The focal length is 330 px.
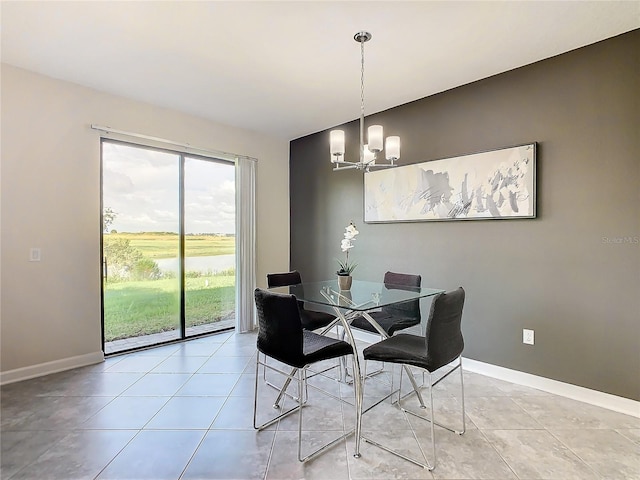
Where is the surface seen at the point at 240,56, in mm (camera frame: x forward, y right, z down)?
(2613, -637, -1470)

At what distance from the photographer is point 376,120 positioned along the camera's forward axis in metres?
3.84

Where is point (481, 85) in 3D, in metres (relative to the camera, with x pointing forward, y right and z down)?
(3.01, 1.49, -1.43)

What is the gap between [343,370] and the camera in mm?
2939

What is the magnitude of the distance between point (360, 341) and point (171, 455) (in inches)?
97.6

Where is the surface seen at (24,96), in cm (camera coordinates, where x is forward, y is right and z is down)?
(285, -258, -125)

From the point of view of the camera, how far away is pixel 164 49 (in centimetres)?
252

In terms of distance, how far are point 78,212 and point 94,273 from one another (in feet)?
2.01

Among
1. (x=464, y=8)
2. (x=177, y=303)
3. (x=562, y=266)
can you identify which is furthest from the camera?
(x=177, y=303)

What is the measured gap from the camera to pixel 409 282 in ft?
9.73

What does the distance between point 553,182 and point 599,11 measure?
3.75ft

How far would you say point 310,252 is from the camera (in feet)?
15.3

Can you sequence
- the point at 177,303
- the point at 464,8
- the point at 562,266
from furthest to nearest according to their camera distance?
the point at 177,303 → the point at 562,266 → the point at 464,8

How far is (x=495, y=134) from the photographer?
2934mm

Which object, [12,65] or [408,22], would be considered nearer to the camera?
[408,22]

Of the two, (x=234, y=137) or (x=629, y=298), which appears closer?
(x=629, y=298)

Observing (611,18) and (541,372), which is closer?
(611,18)

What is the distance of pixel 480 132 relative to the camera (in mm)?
3029

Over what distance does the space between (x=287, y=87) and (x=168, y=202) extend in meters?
1.94

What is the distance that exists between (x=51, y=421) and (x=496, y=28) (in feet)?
13.3

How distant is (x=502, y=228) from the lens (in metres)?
2.90

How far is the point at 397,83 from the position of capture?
308 centimetres

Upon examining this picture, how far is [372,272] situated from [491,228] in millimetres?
1405
